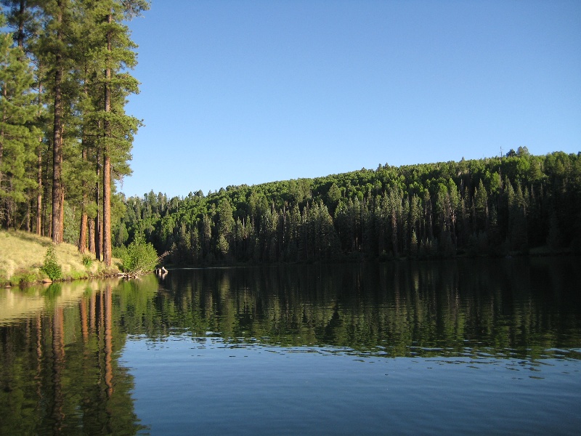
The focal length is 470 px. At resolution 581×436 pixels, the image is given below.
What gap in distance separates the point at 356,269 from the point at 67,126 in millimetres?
50399

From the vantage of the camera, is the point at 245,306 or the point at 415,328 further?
the point at 245,306

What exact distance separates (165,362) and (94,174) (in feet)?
112

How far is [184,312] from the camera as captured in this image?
23.0m

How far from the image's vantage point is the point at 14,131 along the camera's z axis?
37.4 meters

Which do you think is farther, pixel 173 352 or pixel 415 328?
pixel 415 328

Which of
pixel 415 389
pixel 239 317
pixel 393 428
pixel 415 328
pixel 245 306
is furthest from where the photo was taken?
pixel 245 306

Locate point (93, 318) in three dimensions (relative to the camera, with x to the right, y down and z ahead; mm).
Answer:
(-8134, 4150, 19203)

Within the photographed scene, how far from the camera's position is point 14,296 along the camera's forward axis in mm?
27656

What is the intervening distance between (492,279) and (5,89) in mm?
44958

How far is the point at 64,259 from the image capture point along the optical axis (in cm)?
3912

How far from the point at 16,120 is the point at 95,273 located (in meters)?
14.6

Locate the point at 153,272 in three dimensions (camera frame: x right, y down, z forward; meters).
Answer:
(-22.79, 9.13, 77.50)

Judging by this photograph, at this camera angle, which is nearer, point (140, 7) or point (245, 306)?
point (245, 306)

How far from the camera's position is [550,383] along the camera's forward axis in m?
10.1

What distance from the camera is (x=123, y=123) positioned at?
3859cm

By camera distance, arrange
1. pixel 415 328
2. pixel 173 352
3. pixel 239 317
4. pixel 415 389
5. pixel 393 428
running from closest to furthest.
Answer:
1. pixel 393 428
2. pixel 415 389
3. pixel 173 352
4. pixel 415 328
5. pixel 239 317

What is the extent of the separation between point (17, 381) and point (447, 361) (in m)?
10.3

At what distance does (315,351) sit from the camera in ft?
45.3

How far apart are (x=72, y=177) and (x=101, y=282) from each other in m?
10.4

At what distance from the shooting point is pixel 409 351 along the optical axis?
1347 cm

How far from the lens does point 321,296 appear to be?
31094 millimetres

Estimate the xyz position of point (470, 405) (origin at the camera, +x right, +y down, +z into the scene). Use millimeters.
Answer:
(3441, 3566, 8875)
